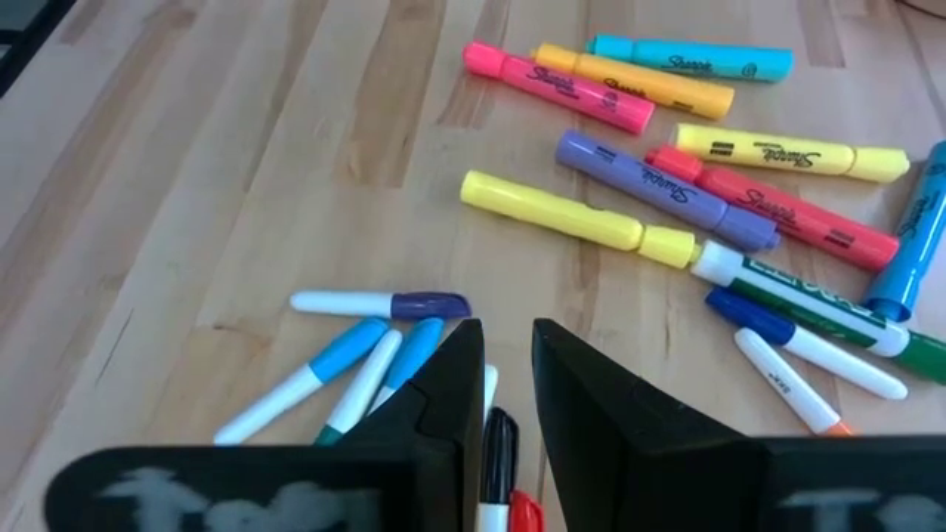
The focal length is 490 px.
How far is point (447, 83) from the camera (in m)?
0.306
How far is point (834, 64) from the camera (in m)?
0.304
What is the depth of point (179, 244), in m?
0.258
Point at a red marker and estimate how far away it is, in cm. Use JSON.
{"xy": [852, 241], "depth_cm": 23.3}
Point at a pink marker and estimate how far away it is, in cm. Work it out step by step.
Pixel: (589, 96)
Edge pixels: (465, 50), (647, 119)
Span in the image = sqrt((647 - 465)^2 + (119 - 50)^2) = 195 px
Physical span: about 11.7 cm
Distance = focal length * physical span / span in the image = 490 * 11.7 / 195 = 29.4 cm
